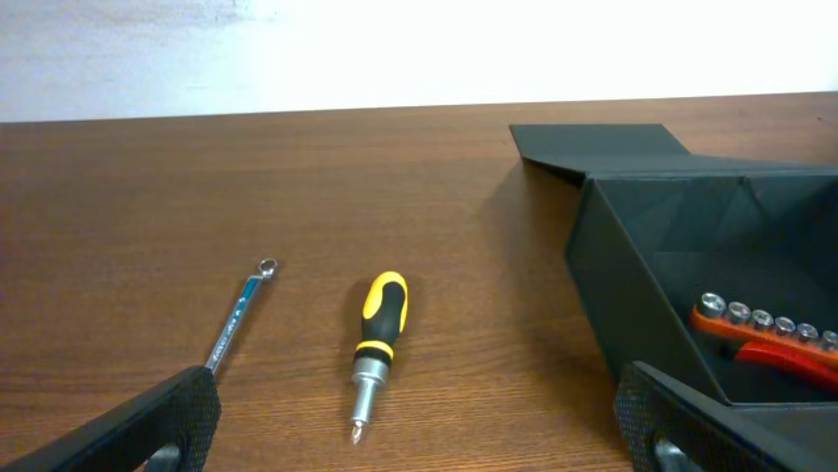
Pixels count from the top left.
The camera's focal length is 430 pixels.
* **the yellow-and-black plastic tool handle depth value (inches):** 11.3
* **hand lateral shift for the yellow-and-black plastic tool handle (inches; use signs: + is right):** -0.9
